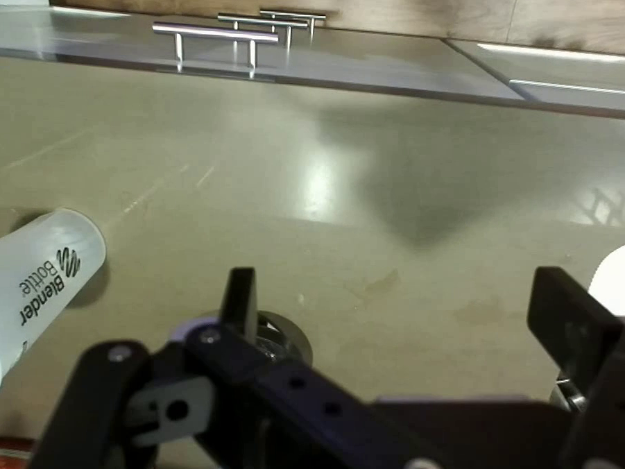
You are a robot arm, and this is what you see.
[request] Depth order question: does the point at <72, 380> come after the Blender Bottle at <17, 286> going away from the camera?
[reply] no
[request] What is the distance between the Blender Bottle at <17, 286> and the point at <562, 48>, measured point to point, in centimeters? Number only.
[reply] 130.6
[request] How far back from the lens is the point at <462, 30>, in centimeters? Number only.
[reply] 125.7
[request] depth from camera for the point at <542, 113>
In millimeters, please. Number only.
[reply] 389
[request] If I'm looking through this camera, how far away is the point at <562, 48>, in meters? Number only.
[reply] 1.253
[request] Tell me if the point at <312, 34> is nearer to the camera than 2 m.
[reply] yes
